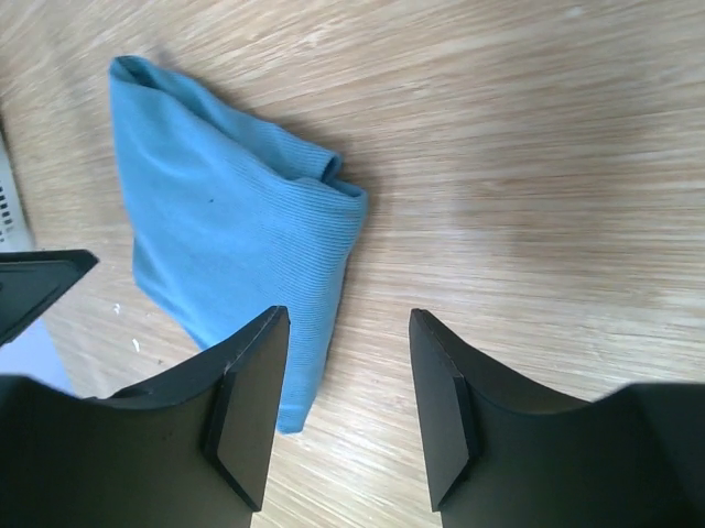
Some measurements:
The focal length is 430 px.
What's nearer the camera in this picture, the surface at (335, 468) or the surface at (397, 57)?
surface at (397, 57)

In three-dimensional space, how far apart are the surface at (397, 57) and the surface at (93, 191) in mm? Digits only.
329

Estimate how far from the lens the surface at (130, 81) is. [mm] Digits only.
232

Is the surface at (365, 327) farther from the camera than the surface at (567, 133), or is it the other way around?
surface at (365, 327)

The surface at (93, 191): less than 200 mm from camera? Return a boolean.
false

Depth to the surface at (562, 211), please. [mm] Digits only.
146

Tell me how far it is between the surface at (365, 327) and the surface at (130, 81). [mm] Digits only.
183

